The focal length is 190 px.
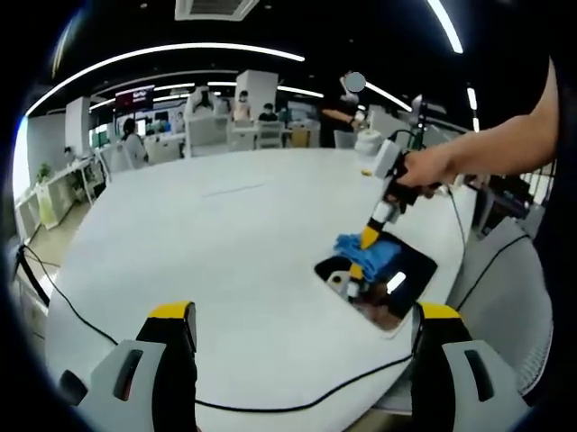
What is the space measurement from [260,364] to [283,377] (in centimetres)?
3.0

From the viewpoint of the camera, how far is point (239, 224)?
400 mm

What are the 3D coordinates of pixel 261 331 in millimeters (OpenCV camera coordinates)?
(-45, 136, 201)

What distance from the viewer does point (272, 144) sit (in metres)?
3.21

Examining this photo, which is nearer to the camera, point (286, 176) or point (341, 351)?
point (341, 351)

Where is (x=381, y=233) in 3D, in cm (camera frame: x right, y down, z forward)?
(19.2, 3.2, 40.7)

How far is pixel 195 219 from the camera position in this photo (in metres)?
0.40

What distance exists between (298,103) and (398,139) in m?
4.11

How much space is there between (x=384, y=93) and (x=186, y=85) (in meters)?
5.14

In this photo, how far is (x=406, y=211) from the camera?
54.2 cm

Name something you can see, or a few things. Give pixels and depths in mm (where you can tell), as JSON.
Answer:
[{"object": "black cable", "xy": [272, 410]}, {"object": "blue cleaning cloth", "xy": [368, 255], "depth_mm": 305}, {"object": "dark rectangular mirror", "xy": [410, 271]}, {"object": "round white table", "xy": [224, 234], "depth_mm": 364}]

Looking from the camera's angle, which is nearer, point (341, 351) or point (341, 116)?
point (341, 351)

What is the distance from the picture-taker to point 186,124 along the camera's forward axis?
1.45 meters

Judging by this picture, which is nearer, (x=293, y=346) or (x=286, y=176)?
(x=293, y=346)

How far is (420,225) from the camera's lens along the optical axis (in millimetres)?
472

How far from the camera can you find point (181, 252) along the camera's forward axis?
304 mm

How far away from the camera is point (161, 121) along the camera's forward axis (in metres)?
3.56

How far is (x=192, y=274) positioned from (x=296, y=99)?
17.493 feet
